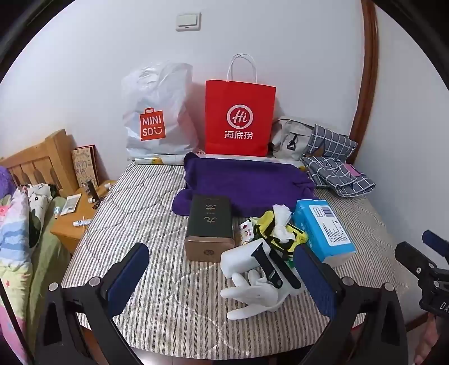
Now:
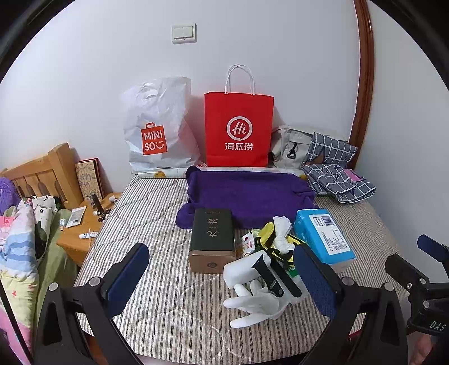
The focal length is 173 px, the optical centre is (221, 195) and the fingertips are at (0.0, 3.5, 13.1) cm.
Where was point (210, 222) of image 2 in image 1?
[208, 208]
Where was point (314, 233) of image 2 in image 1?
[314, 223]
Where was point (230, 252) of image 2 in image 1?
[228, 239]
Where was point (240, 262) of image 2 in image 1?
[238, 250]
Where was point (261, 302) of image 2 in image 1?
[259, 293]
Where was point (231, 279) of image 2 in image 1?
[228, 268]
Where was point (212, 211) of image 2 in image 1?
[210, 197]
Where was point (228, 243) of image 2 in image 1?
[226, 230]
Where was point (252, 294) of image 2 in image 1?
[251, 284]
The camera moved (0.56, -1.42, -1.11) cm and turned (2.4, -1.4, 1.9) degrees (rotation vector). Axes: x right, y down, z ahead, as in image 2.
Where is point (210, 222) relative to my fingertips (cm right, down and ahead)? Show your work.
Match in image 1: (208, 208)
Lens distortion: small
Corrected for the turn = (208, 208) rotated by (-2.4, 1.4, -1.9) degrees = (213, 216)
Shift in y = 216 - 222 = -6 px, too small to triangulate
Depth by eye ≈ 33.2 cm
Right of the camera = (x - centre x) * depth / focal length = (210 - 221) * 33.2 / 173 = -2.1 cm
Down from the camera = (y - centre y) * depth / focal length = (222 - 195) * 33.2 / 173 = 5.2 cm
Offset = (right, down, depth) - fingertips = (-2.1, 5.2, 33.2) - (0.0, 3.5, 13.1) = (-2.1, 1.7, 20.1) cm
Is that point where the fingertips would close? no
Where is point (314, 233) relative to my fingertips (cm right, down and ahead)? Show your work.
Match in image 1: (314, 223)
Lens distortion: too large to triangulate
Depth by eye ≈ 31.2 cm
Right of the camera ≈ 19.1 cm
Down from the camera ≈ 7.9 cm
Offset = (right, down, depth) - fingertips = (19.1, 7.9, 31.2) - (0.0, 3.5, 13.1) = (19.1, 4.4, 18.1) cm
Is that point where the fingertips would close? no
